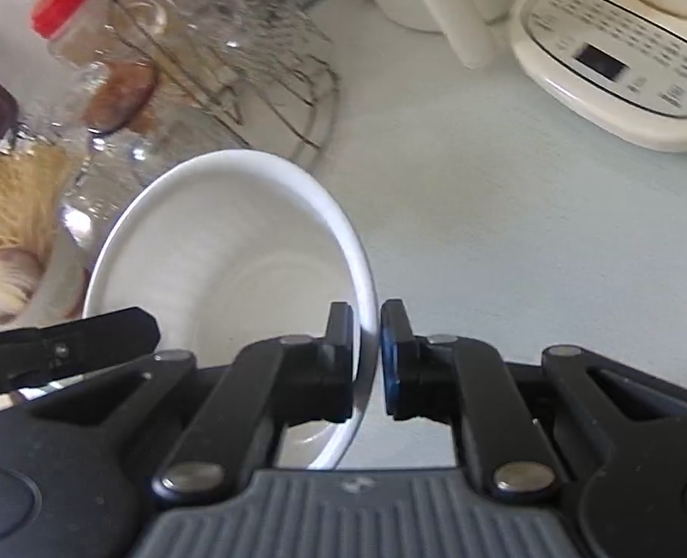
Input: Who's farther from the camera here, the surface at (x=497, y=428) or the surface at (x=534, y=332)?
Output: the surface at (x=534, y=332)
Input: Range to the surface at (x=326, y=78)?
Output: 42.4 centimetres
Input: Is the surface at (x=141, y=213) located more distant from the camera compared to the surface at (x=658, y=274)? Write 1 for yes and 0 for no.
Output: 0
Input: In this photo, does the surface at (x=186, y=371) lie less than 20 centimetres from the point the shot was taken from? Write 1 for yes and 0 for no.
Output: 1
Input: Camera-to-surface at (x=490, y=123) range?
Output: 33.4 centimetres
